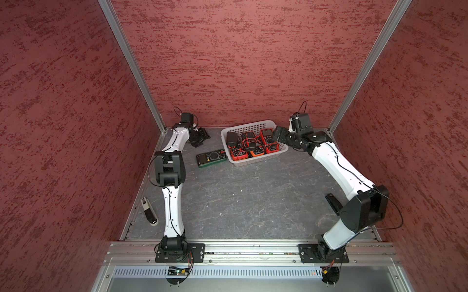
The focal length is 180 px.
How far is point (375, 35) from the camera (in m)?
0.820
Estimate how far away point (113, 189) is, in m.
0.783
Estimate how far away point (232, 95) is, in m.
1.063
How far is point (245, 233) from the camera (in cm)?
80.7
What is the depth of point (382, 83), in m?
0.831
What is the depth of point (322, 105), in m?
1.127
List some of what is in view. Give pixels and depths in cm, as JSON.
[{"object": "small black multimeter", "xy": [249, 140], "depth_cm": 96.9}, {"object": "red clamp meter", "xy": [271, 145], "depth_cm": 101.5}, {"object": "black small device", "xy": [231, 138], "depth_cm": 106.1}, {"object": "red multimeter", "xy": [238, 153], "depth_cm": 98.1}, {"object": "aluminium front rail", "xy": [215, 251], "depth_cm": 77.0}, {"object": "grey white handheld device", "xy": [152, 219], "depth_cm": 80.8}]
